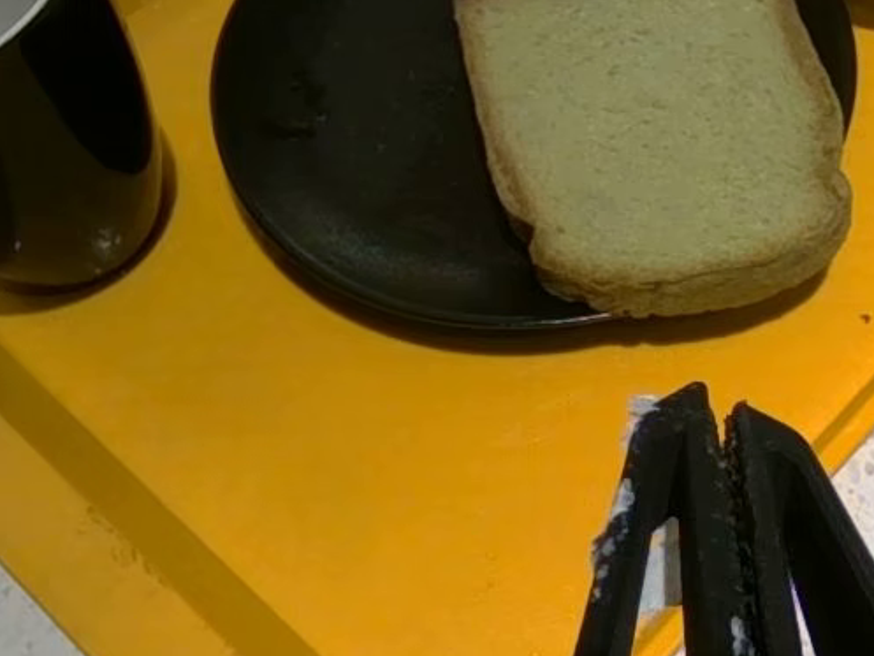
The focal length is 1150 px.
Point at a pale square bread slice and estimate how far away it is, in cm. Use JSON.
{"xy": [655, 101], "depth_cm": 34.6}
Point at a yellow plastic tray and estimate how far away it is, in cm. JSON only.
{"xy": [287, 493], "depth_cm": 31.8}
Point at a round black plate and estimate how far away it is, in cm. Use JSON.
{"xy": [342, 92], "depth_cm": 36.7}
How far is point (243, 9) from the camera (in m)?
0.36
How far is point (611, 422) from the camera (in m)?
0.33
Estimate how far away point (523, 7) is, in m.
0.36
